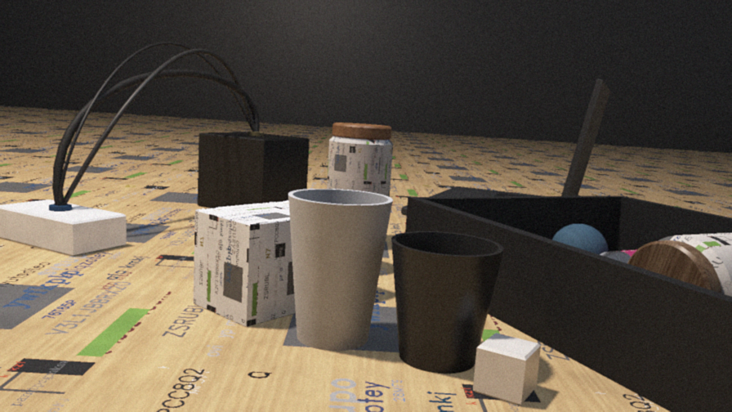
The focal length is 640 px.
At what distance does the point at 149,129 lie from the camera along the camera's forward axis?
2623mm

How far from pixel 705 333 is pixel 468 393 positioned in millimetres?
136

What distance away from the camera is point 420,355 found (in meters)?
0.407

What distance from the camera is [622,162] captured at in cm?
251.4

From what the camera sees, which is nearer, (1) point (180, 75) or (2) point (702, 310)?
(2) point (702, 310)

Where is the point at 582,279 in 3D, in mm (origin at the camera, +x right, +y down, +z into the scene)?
(148, 50, 435)

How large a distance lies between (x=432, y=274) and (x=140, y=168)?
3.550ft

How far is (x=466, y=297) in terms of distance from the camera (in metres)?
0.392

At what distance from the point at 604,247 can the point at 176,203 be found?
2.003ft

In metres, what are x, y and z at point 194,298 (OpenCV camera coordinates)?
(-0.136, 0.074, 0.506)

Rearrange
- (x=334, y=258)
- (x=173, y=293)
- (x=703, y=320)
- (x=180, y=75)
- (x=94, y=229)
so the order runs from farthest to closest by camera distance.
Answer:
(x=180, y=75)
(x=94, y=229)
(x=173, y=293)
(x=334, y=258)
(x=703, y=320)

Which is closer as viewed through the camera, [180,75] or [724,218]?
[724,218]

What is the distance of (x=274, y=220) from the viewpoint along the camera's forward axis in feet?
1.552

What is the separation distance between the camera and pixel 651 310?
38.5cm

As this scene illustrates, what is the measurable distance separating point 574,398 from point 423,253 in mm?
125

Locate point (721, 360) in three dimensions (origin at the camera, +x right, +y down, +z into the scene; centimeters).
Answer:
(19.2, 8.3, 34.4)

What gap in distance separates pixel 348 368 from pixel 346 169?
0.340 meters

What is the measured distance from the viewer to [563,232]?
64.2cm

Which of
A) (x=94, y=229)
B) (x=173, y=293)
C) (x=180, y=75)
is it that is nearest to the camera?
(x=173, y=293)

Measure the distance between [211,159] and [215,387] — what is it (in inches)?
23.37

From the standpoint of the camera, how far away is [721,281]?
17.29 inches

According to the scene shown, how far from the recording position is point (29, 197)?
0.925m
